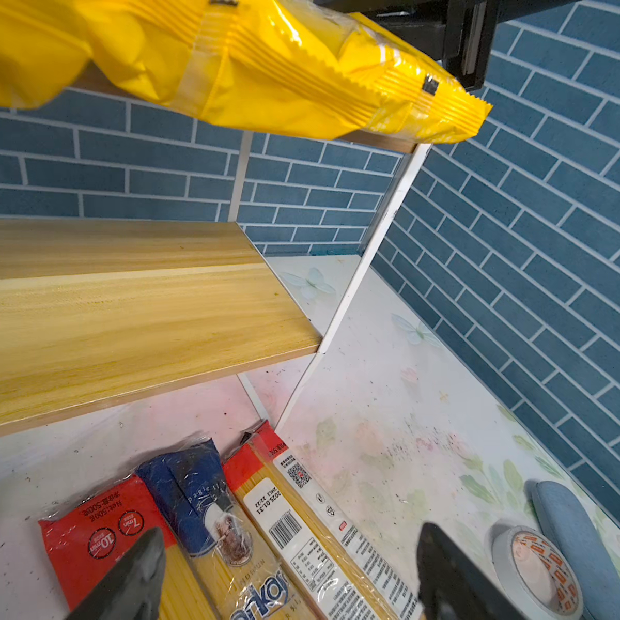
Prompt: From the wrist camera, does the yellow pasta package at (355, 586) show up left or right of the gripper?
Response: I'd say right.

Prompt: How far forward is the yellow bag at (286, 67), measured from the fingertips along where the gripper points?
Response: 78 mm more.

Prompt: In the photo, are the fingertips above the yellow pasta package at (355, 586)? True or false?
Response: True.

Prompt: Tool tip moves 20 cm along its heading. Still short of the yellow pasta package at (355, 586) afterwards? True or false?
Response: false

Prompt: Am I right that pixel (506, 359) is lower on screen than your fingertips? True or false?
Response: False.

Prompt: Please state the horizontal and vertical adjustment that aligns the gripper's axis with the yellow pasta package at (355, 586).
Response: It's 60 mm right and 251 mm down in the gripper's frame.

